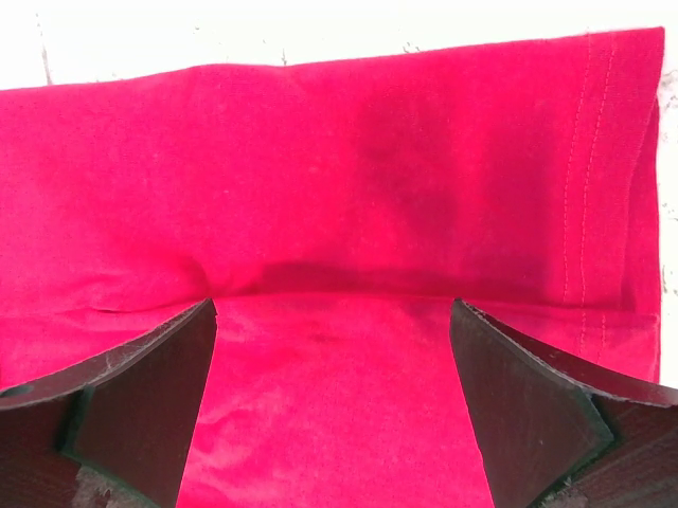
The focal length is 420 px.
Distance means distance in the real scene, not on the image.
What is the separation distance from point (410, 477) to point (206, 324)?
111 mm

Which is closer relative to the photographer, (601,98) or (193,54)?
(601,98)

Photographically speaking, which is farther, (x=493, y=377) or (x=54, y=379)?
(x=493, y=377)

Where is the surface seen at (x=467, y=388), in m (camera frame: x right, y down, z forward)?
(0.041, 0.042, 0.131)

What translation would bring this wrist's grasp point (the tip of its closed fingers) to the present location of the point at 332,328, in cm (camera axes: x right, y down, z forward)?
(0.0, 1.0, 2.4)

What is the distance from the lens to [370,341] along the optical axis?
0.171 meters

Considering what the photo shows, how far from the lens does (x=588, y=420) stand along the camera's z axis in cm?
6.8

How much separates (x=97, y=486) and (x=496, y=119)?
155mm

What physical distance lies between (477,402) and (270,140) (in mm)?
120

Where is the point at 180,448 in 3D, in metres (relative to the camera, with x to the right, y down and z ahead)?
(-0.044, 0.054, 0.116)

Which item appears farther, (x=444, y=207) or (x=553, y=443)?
(x=444, y=207)

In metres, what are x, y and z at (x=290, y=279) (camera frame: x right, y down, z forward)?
(-0.019, 0.010, 0.174)

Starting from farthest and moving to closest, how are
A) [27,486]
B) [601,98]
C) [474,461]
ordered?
[474,461], [601,98], [27,486]

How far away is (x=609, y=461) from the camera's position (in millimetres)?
63

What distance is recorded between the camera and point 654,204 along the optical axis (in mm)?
142

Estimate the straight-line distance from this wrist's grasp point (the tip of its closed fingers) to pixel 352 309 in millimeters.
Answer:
23

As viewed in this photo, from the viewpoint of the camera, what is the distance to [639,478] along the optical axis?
0.059 m

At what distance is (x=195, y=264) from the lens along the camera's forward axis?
17.7 cm

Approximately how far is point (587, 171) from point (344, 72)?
0.095 meters

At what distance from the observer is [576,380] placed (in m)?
0.078

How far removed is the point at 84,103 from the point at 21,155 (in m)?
0.039

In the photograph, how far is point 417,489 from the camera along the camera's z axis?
0.177 metres

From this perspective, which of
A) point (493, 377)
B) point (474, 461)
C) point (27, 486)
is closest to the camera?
point (27, 486)

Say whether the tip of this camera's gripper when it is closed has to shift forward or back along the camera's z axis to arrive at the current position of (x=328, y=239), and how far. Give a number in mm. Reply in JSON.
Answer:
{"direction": "forward", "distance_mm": 19}

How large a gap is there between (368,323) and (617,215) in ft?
0.324

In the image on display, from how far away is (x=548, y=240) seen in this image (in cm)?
15.0

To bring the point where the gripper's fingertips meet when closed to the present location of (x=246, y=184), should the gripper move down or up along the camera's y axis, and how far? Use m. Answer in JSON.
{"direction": "up", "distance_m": 0.050}
